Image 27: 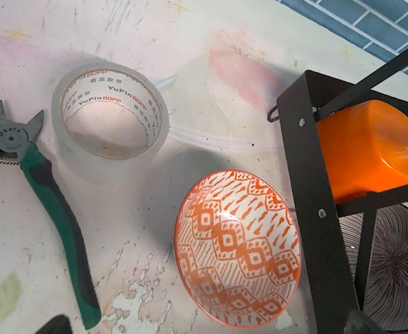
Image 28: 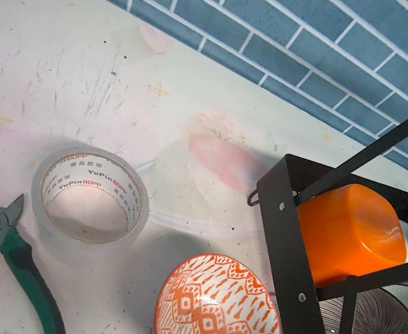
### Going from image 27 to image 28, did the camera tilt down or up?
up

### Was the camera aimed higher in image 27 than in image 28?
no

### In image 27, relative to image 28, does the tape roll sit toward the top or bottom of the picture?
top

